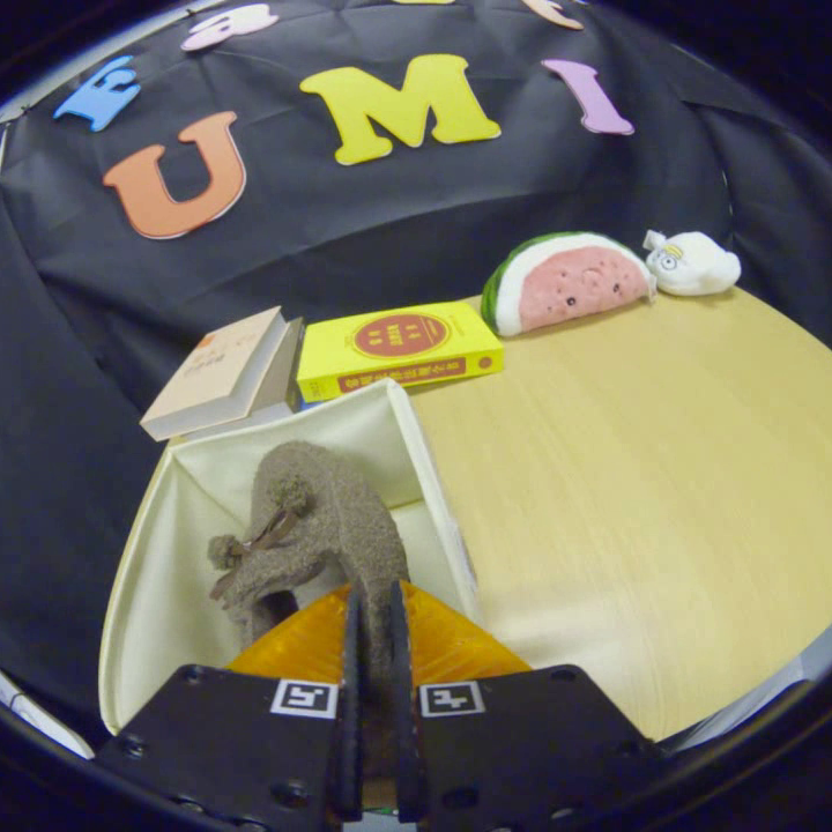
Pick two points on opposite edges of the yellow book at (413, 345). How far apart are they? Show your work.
Physical size ~ 26.4 cm
Endpoints: (299, 364), (492, 333)
Apparent size = sqrt((492 - 299)**2 + (364 - 333)**2) = 195 px
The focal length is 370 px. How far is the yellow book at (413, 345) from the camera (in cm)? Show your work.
Distance = focal length * physical size / apparent size = 370 * 26.4 / 195 = 50.1 cm
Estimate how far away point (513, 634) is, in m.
0.217
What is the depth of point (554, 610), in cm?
22.2
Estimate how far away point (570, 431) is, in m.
0.363
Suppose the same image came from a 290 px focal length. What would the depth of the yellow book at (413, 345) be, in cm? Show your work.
Distance = focal length * physical size / apparent size = 290 * 26.4 / 195 = 39.3 cm
